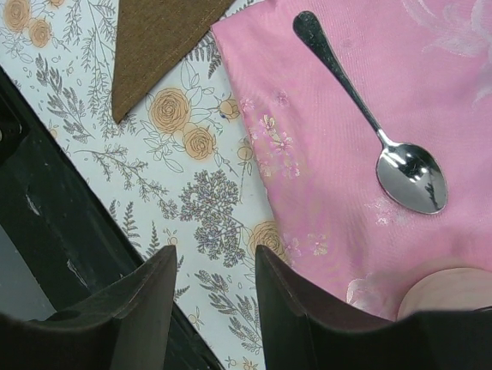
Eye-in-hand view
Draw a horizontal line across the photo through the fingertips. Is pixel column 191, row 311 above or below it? Below.
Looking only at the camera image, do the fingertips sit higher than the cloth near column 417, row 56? No.
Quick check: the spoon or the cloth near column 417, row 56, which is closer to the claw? The spoon.
